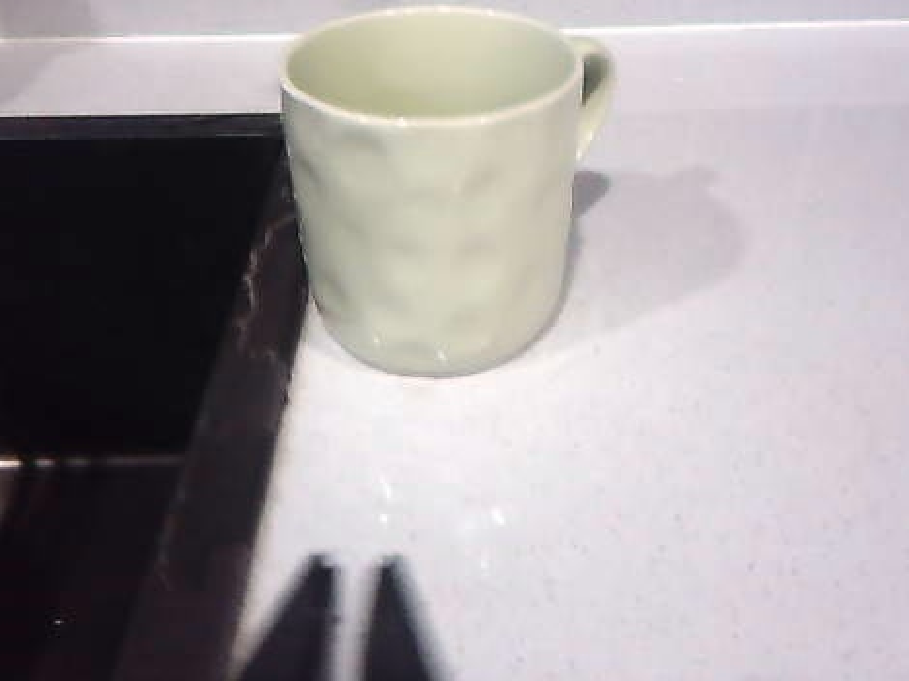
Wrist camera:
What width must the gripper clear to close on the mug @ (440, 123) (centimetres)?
8.6 centimetres.
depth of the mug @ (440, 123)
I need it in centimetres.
23.4 centimetres.
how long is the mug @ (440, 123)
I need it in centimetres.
13.0 centimetres.
